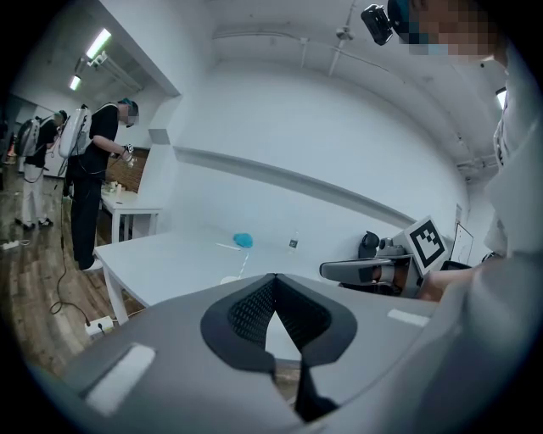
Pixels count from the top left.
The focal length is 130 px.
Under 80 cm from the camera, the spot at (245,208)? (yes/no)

no

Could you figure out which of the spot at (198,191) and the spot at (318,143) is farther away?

the spot at (198,191)

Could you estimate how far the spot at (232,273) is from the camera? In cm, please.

approximately 53.4 cm

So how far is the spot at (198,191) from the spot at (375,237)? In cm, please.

approximately 206.6 cm

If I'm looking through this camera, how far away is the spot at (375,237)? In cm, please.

approximately 118.3 cm

